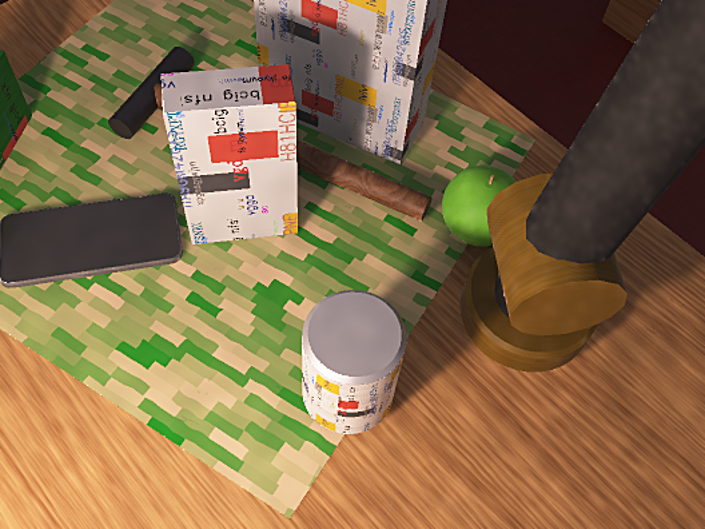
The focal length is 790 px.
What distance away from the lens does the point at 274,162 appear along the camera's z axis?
0.64 m

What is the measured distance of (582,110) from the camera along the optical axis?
2.08 m

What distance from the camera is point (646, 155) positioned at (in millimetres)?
464

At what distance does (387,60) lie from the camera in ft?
2.21

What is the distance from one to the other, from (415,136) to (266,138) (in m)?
0.23

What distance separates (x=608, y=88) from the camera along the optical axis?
473mm

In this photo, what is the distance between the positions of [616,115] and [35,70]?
606 millimetres

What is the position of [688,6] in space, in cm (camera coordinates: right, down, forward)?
(17.0, -13.1, 39.5)

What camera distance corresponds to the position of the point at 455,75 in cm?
84.6

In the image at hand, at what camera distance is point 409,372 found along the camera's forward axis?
667 millimetres

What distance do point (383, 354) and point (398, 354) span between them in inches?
0.41

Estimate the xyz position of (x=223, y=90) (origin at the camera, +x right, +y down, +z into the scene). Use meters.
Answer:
(-0.094, -0.128, 0.583)

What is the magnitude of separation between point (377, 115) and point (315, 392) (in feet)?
0.92

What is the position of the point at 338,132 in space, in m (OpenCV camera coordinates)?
(-0.014, -0.130, 0.781)

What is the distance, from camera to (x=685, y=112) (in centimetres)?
43.1

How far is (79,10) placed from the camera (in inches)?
34.11
